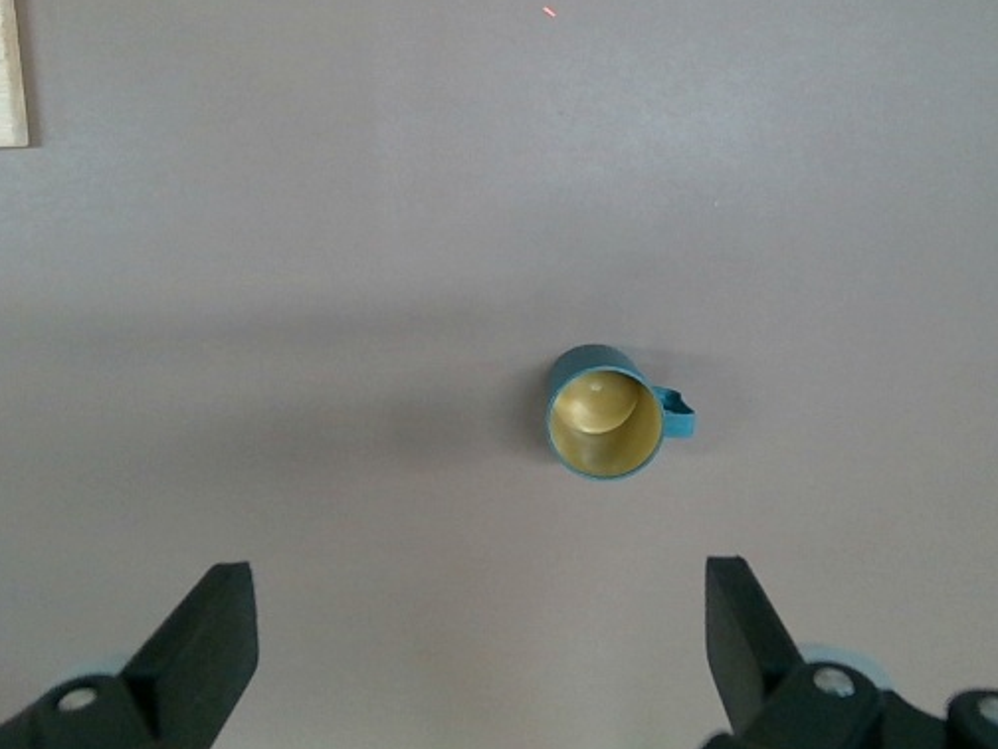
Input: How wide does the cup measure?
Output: 9 cm
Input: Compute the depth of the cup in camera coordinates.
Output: 61 cm
